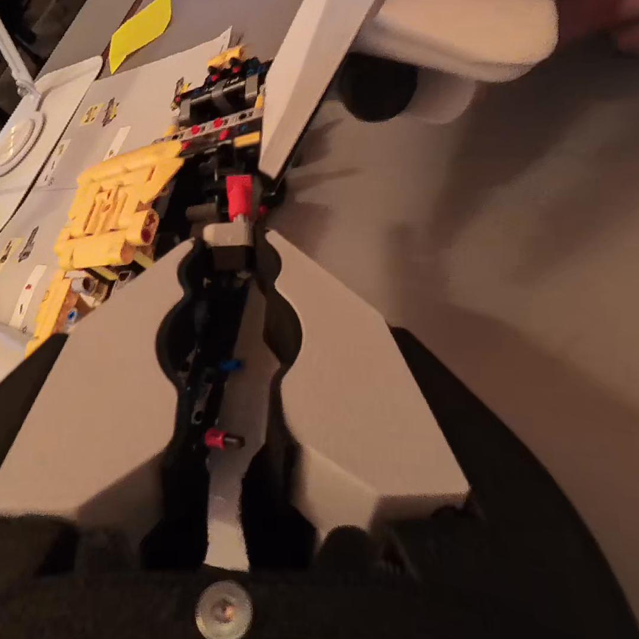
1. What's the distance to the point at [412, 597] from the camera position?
0.06 m
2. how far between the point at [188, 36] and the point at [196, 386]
0.33 m
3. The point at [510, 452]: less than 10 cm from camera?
yes
